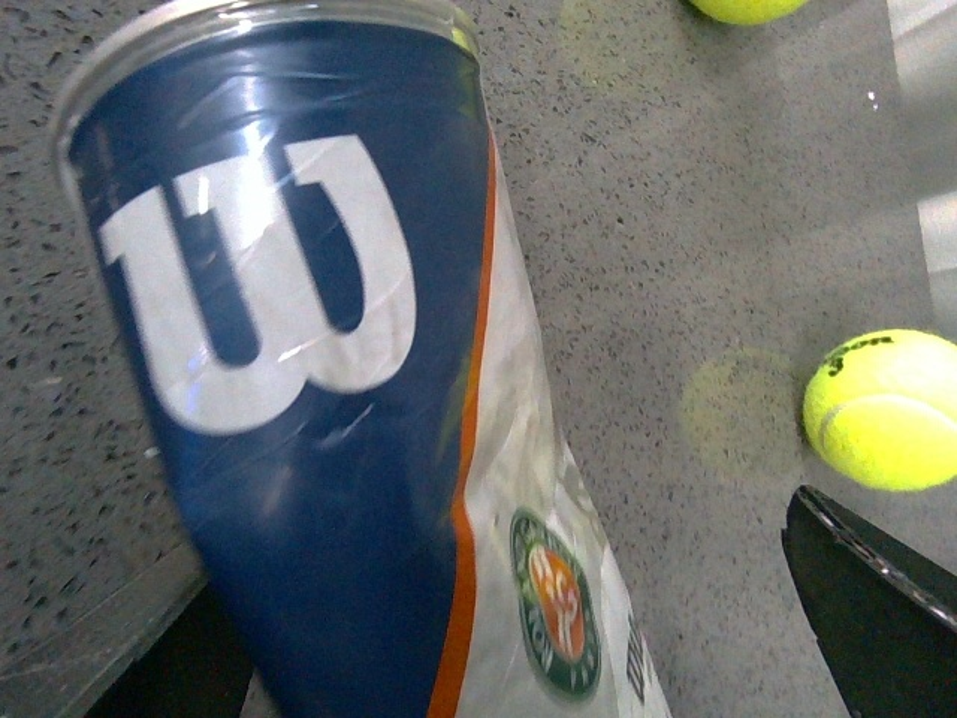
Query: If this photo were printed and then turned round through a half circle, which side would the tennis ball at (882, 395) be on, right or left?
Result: left
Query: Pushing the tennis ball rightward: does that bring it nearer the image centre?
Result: no
